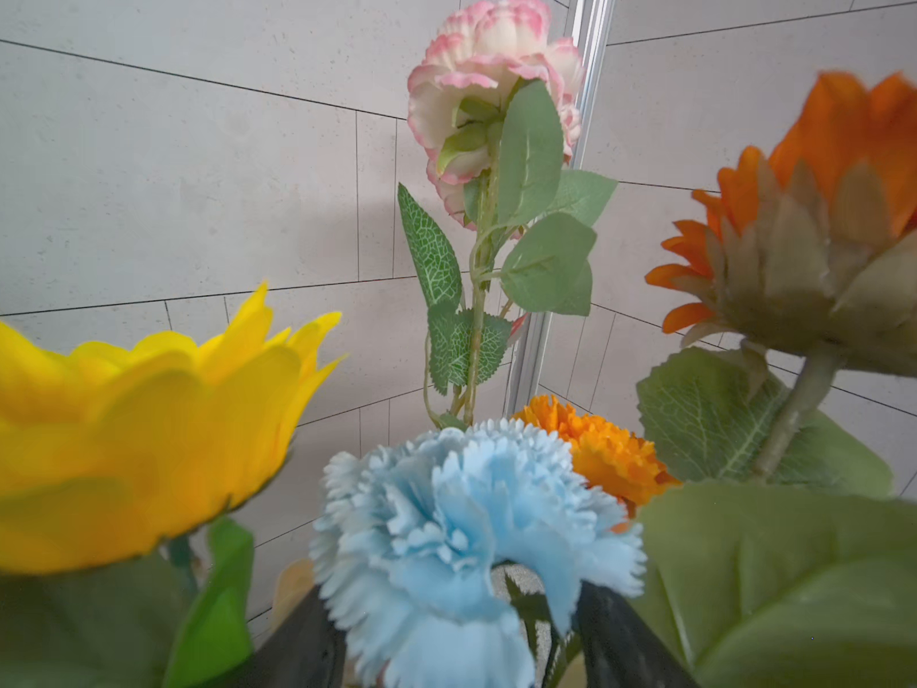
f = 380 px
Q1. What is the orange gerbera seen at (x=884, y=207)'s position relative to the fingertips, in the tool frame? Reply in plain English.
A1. The orange gerbera seen at (x=884, y=207) is 8.0 cm to the right, 7.8 cm up and 1.6 cm forward.

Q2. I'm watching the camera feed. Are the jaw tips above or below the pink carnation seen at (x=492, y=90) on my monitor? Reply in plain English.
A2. The jaw tips appear below the pink carnation seen at (x=492, y=90) in the picture.

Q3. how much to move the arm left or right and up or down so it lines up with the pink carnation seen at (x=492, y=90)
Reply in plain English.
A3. The offset is 0.8 cm to the right and 10.6 cm up.

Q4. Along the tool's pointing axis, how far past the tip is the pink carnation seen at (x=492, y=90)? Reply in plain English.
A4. The pink carnation seen at (x=492, y=90) is 10.6 cm ahead.

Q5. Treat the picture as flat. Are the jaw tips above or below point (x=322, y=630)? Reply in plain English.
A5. The jaw tips appear above point (x=322, y=630) in the picture.

